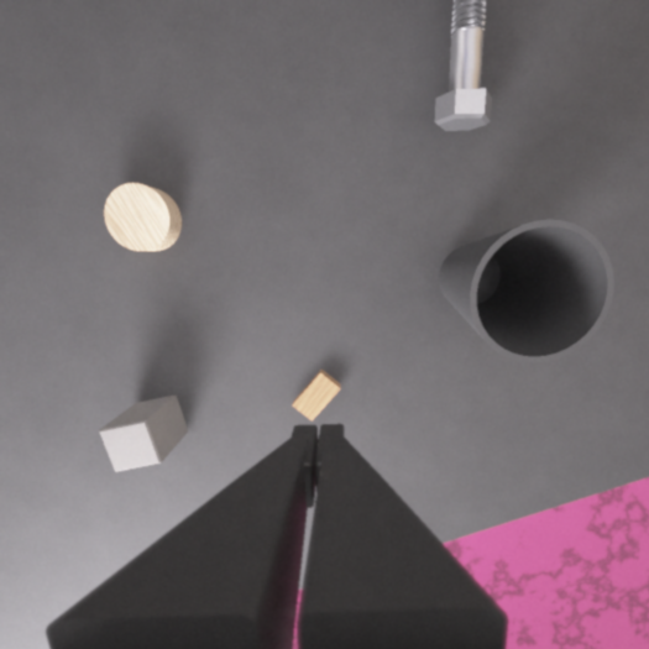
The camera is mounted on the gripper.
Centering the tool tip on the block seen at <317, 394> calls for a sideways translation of 13 mm to the left.
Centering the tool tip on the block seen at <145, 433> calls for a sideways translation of 129 mm to the left.
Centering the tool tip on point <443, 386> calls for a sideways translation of 87 mm to the right.
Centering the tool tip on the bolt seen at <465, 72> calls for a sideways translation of 82 mm to the right.
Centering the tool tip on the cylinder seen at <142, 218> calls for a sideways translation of 128 mm to the left.
